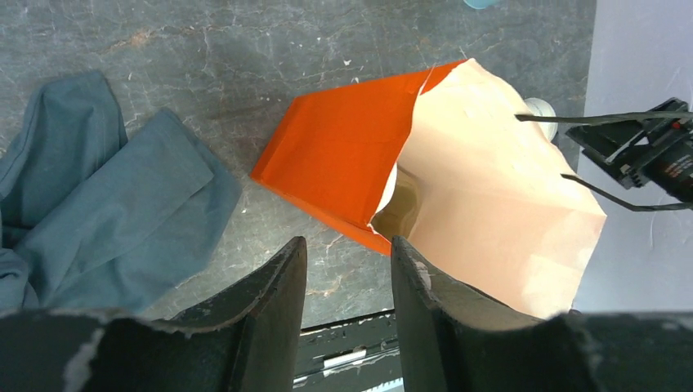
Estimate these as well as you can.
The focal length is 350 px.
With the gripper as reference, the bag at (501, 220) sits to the right.
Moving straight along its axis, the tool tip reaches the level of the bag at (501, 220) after 13.1cm.
